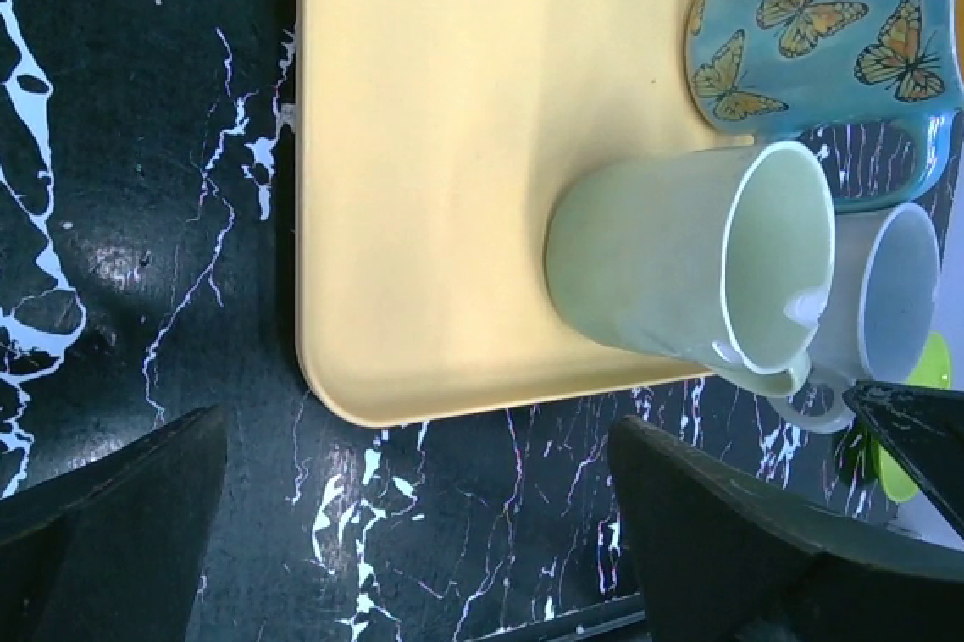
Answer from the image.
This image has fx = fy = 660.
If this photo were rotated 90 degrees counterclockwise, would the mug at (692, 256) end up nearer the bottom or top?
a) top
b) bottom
a) top
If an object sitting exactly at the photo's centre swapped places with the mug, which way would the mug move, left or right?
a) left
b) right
a) left
